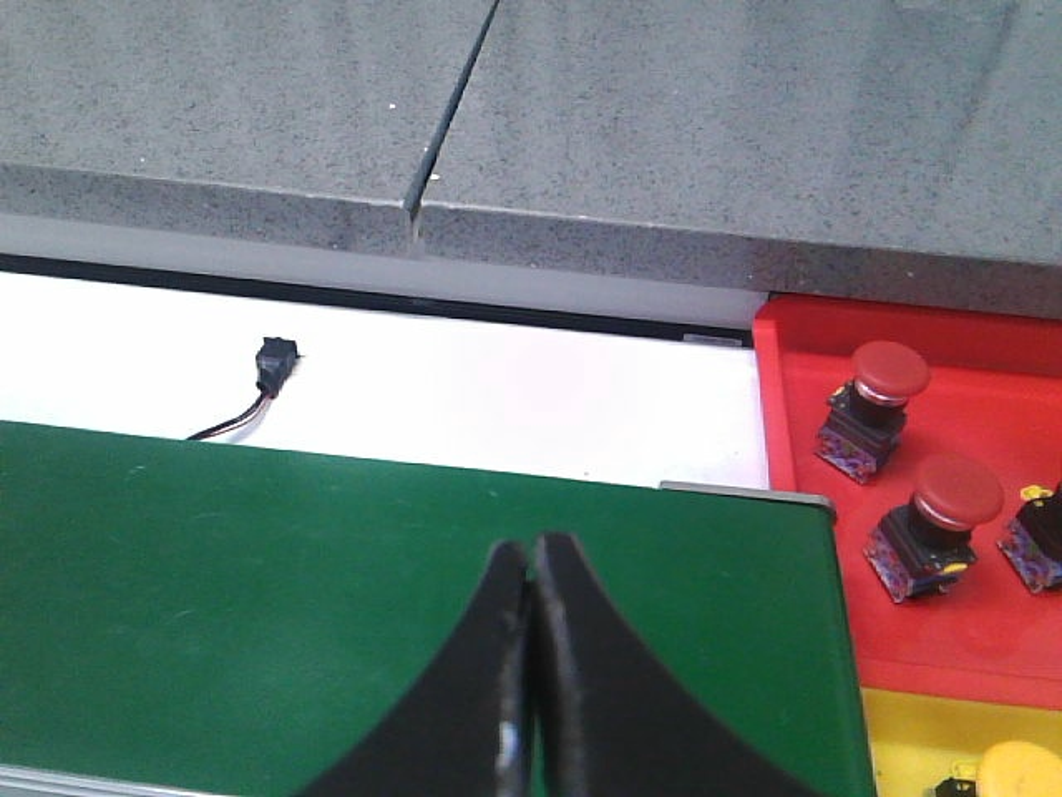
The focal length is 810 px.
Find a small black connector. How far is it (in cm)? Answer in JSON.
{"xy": [277, 356], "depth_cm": 49.2}
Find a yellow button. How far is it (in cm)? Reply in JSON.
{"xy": [1016, 767], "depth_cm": 27.7}
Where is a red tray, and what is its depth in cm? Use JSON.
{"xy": [983, 640], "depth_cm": 38.6}
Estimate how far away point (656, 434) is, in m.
0.475
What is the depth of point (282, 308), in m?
0.541
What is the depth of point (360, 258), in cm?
51.8
